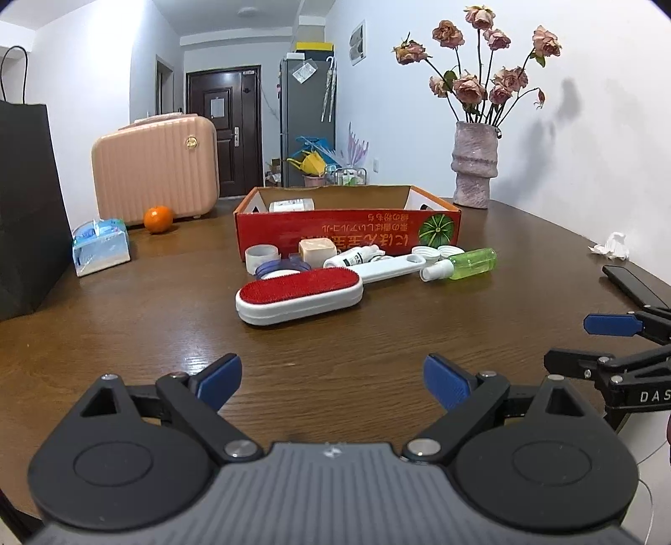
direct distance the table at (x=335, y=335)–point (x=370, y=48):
227.8 cm.
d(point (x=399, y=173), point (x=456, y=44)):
119.9 cm.
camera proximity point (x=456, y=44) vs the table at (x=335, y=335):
The table at (x=335, y=335).
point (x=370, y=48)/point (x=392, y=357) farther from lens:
Point (x=370, y=48).
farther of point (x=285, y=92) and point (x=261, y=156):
Point (x=261, y=156).
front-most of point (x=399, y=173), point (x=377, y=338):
Point (x=377, y=338).
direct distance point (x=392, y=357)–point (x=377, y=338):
2.9 cm.
